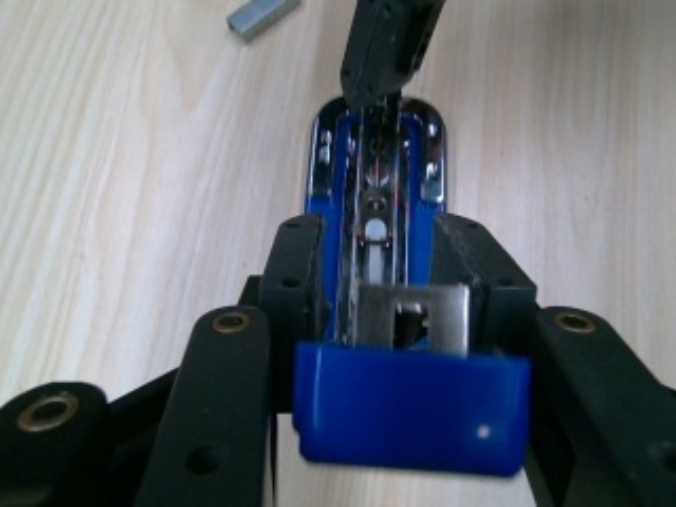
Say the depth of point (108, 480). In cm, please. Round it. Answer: Somewhere near 6 cm.
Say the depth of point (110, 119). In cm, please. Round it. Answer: Somewhere near 21 cm.
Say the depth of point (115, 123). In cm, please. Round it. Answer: Somewhere near 21 cm.
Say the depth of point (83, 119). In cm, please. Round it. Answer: Somewhere near 21 cm.
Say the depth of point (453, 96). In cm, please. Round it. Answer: Somewhere near 21 cm.
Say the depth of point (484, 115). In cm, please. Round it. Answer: Somewhere near 20 cm.
